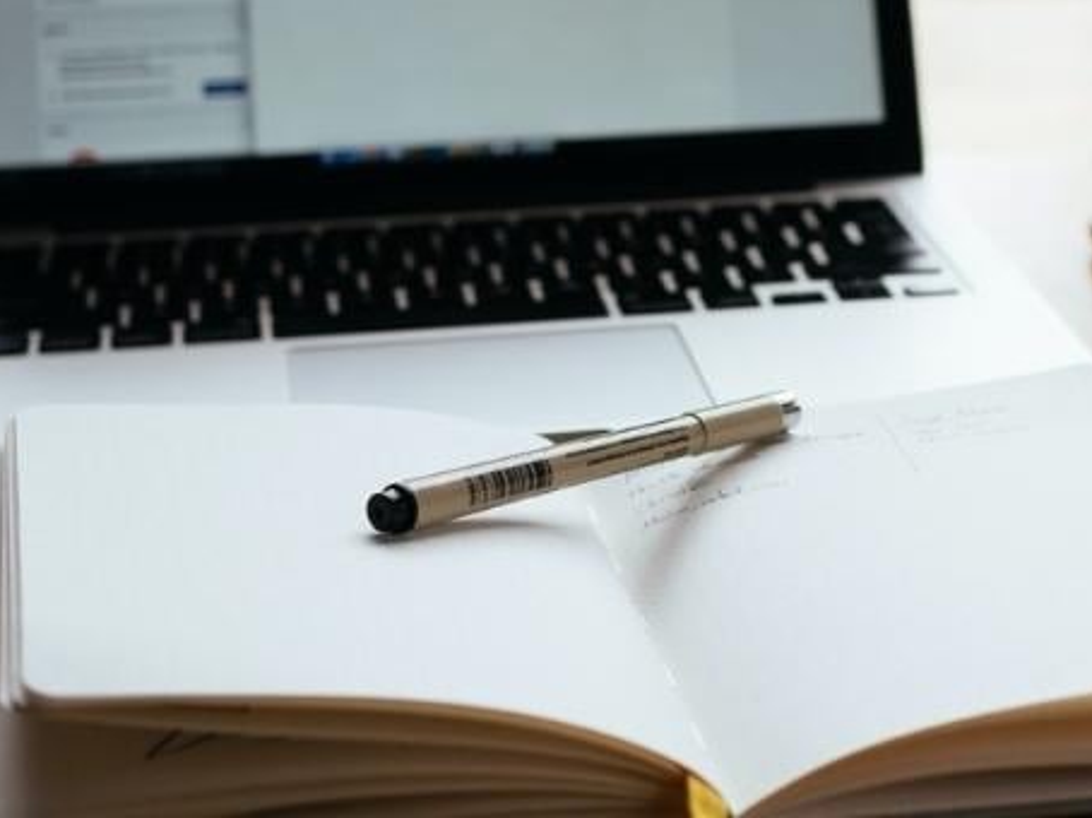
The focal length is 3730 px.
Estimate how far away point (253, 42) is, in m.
1.13
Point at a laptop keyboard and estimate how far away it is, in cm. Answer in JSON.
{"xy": [443, 277], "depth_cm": 107.3}
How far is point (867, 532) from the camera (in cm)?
87.3
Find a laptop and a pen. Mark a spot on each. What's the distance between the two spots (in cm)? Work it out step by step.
Laptop: pixel (417, 8), depth ≈ 113.8 cm
Pen: pixel (580, 460), depth ≈ 88.8 cm
Offset across the image ≈ 13.5 cm
Depth offset = 113.8 - 88.8 = 25.0 cm
Total distance = √(offset across the image² + depth offset²) = √(13.5² + 25.0²) = 28.4 cm
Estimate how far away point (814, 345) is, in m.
1.04
